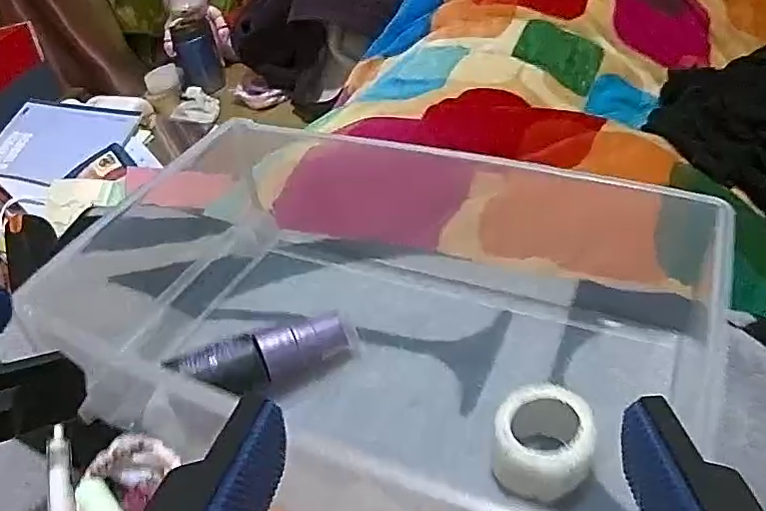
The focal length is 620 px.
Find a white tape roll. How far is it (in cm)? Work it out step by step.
Position in the image: (541, 428)
Endpoints: (495, 440), (594, 445)
Span in the image = sqrt((594 - 495)^2 + (445 - 440)^2) = 99 px
Real span: about 3.6 cm
Depth = focal length * real span / span in the image = 620 * 3.6 / 99 = 22.5 cm
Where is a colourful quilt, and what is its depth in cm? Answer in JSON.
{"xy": [536, 48], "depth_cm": 68.5}
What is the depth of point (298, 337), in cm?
27.4
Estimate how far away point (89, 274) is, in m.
0.242
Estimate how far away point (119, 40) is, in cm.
172.6
